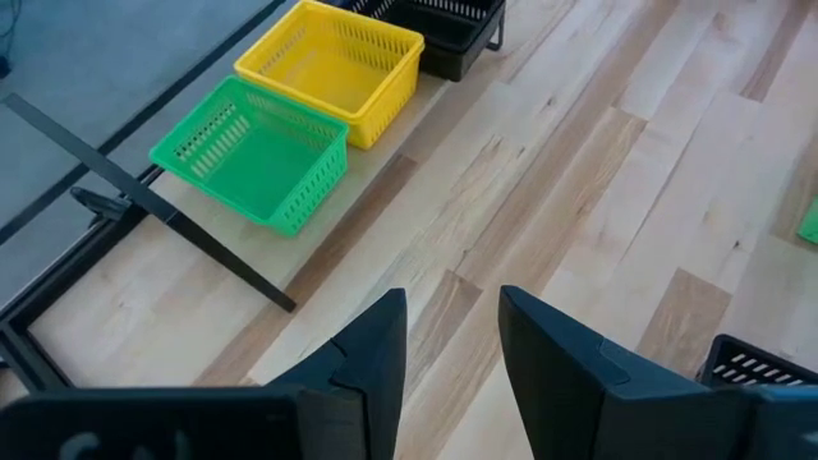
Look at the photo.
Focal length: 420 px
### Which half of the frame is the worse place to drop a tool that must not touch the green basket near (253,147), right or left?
left

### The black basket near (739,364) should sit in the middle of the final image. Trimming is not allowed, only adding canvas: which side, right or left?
right

